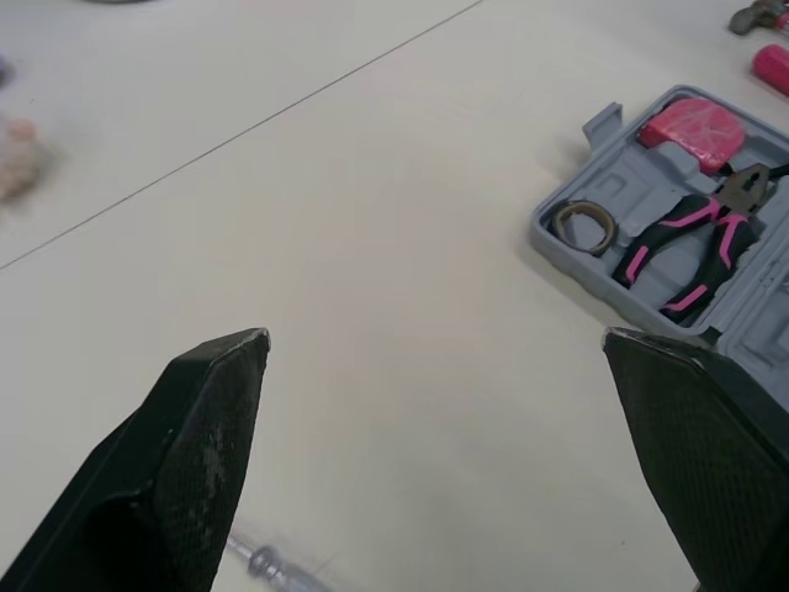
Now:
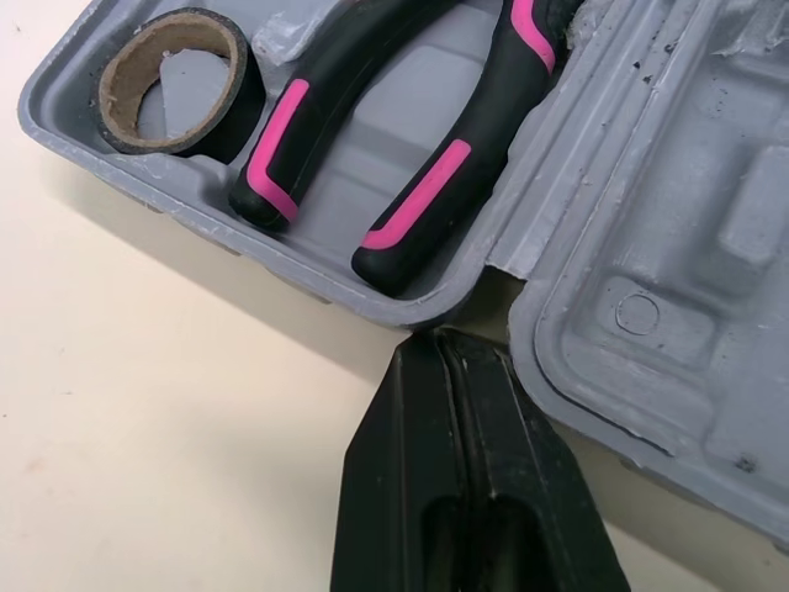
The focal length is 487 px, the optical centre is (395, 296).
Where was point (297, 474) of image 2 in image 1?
[493, 268]
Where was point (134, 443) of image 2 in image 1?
[434, 244]
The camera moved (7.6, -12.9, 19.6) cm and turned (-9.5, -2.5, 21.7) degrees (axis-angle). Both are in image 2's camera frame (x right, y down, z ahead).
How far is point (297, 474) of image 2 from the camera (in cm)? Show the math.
Same point in image 1: (493, 268)
Lens distortion: small
With the camera's turn undone = (493, 268) rotated by (9.5, 2.5, -21.7) degrees = (485, 147)
Shift in y = 147 - 474 = -327 px
Pixels from centre = 147 - 296 = -149 px
Depth = (focal length · move down - pixels from centre · move ahead) / shift = (487 · (-12.9) - (-149) · 19.6) / (-327) = (-6282.3 - (-2920.4)) / (-327) = -3361.9 / (-327) = 10.3 cm
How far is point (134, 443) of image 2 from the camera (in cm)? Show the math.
Same point in image 1: (434, 244)
Lens distortion: small
With the camera's turn undone = (434, 244) rotated by (9.5, 2.5, -21.7) degrees = (418, 146)
Shift in y = 146 - 443 = -297 px
Pixels from centre = 146 - 296 = -150 px
Depth = (focal length · move down - pixels from centre · move ahead) / shift = (487 · (-12.9) - (-150) · 19.6) / (-297) = (-6282.3 - (-2940)) / (-297) = -3342.3 / (-297) = 11.3 cm
